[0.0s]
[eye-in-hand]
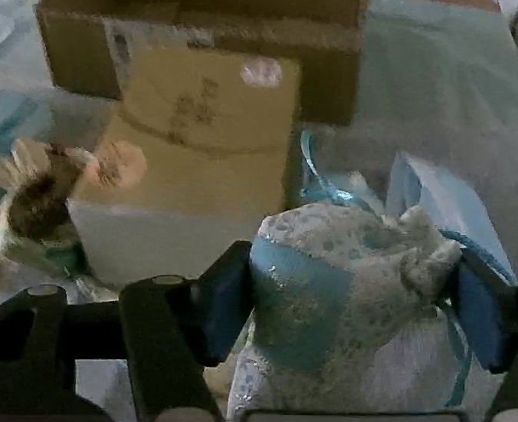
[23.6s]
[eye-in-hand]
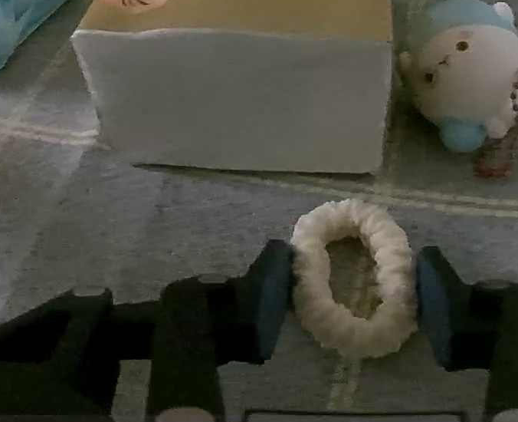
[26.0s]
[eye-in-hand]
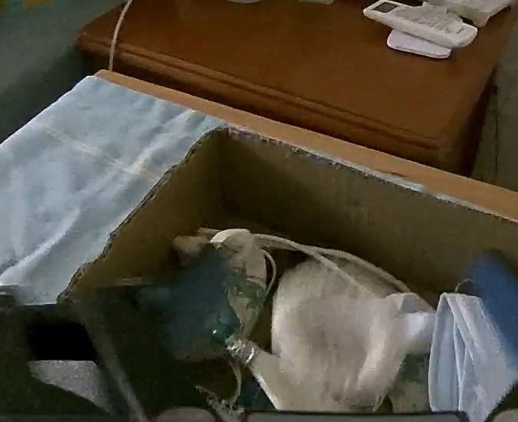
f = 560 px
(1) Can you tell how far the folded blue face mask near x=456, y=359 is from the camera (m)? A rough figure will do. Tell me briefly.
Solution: 0.22 m.
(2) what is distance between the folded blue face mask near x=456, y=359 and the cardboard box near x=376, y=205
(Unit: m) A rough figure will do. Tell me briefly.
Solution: I'd say 0.09 m.
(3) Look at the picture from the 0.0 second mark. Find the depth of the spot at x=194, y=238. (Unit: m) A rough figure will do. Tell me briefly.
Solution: Somewhere near 0.25 m.
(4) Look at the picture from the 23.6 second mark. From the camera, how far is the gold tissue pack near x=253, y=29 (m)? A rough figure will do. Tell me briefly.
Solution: 0.15 m.
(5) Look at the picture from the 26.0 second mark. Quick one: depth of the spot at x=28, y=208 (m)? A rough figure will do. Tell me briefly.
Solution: I'd say 0.38 m.
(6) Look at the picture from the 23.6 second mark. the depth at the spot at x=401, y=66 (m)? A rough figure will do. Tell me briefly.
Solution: Depth: 0.19 m.
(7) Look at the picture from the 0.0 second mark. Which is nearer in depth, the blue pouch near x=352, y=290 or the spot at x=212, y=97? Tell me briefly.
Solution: The nearer one is the blue pouch near x=352, y=290.
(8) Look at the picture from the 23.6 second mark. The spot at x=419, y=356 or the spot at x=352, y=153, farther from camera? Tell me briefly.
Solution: The spot at x=352, y=153 is deeper.
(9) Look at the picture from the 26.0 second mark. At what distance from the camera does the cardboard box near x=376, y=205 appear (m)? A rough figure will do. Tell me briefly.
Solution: Depth: 0.28 m.
